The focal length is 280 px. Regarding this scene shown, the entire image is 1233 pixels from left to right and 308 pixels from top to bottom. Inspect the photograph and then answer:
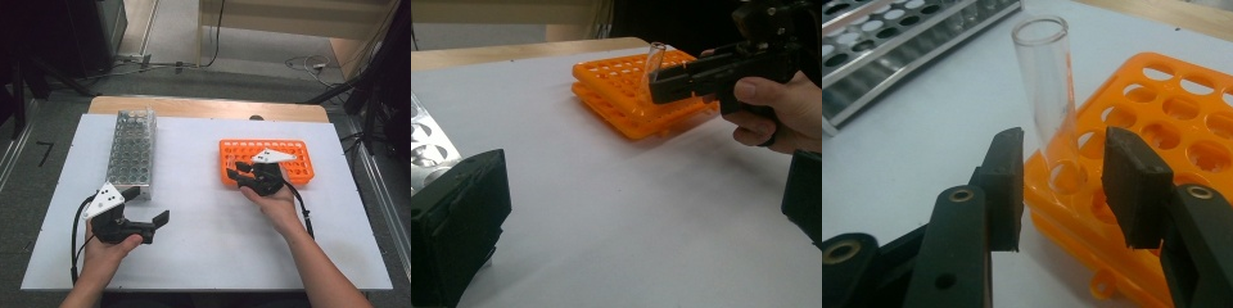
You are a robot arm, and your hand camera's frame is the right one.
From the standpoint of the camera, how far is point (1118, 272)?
0.377 ft

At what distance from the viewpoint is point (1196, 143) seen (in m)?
0.123

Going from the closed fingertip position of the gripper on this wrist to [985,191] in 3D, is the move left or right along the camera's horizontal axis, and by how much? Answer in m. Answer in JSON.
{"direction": "left", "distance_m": 0.027}

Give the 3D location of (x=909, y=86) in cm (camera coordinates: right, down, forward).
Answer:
(-10.9, -6.3, 26.6)

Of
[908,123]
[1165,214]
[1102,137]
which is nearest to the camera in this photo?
[1165,214]

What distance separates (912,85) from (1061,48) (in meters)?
0.229

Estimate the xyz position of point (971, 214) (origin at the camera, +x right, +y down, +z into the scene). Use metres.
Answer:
(-0.013, 0.014, 0.066)

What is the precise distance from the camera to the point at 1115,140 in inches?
3.41

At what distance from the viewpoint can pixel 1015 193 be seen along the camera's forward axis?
0.077 m

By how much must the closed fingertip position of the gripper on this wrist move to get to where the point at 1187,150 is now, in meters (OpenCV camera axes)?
(0.057, -0.008, 0.010)

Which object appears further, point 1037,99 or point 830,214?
point 830,214

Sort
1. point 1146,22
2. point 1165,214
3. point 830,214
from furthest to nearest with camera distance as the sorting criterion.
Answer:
1. point 1146,22
2. point 830,214
3. point 1165,214

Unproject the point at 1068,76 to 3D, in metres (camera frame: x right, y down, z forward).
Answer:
(0.012, -0.022, 0.079)

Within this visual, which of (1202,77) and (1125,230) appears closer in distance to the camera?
(1125,230)

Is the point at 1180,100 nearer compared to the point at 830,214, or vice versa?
the point at 1180,100

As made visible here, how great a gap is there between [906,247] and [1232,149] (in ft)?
0.432

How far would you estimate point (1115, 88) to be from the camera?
0.152m

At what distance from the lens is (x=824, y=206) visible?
0.194 metres

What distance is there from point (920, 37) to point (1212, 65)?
0.851 ft

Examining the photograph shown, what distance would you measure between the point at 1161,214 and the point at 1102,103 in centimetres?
8.6

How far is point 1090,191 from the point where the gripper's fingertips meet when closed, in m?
0.015

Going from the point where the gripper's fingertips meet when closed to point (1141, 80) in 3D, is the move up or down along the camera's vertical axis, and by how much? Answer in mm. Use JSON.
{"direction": "up", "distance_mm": 48}

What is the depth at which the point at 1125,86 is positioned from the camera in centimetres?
15.4

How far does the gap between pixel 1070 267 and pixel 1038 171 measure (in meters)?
0.058

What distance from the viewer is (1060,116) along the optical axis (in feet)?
0.286

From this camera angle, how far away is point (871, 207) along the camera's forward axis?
187 millimetres

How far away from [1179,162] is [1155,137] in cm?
1.7
